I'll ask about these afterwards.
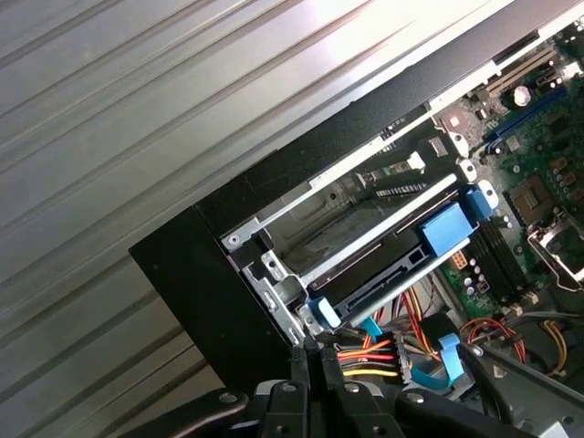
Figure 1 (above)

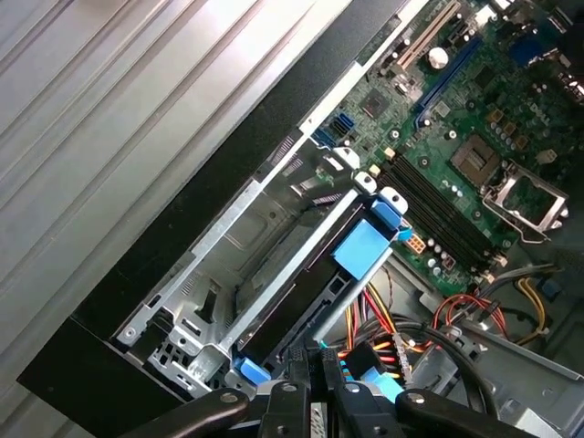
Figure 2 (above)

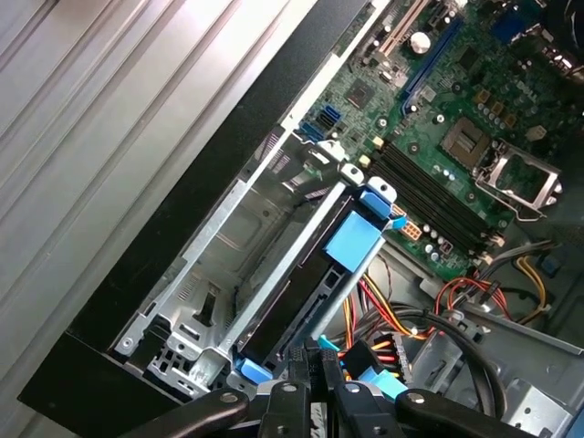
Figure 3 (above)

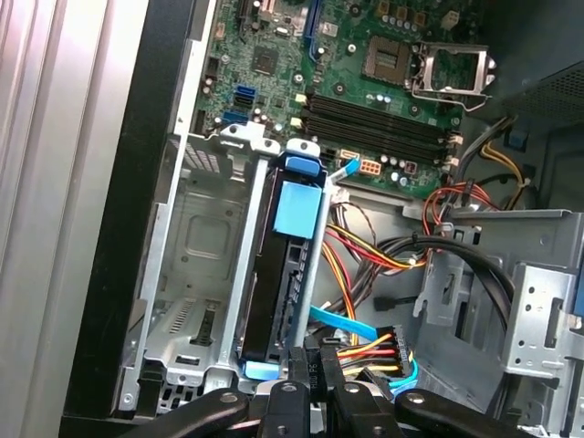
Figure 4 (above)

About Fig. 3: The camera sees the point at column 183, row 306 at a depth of 207 mm.
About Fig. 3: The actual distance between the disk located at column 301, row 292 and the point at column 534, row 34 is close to 337 mm.
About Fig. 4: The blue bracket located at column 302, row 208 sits 182 mm from the camera.
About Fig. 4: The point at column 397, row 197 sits 346 mm from the camera.
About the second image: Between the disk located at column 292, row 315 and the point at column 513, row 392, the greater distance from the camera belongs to the point at column 513, row 392.
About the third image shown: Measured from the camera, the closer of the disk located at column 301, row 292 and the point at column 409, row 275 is the disk located at column 301, row 292.
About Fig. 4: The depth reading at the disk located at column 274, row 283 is 185 mm.
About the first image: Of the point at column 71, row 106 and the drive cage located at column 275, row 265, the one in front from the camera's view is the drive cage located at column 275, row 265.
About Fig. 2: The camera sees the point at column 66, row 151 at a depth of 312 mm.
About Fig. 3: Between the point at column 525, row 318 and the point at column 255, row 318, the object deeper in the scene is the point at column 525, row 318.
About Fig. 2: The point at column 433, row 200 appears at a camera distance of 335 mm.
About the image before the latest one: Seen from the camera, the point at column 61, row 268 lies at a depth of 311 mm.
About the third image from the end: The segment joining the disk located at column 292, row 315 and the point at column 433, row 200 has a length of 210 mm.
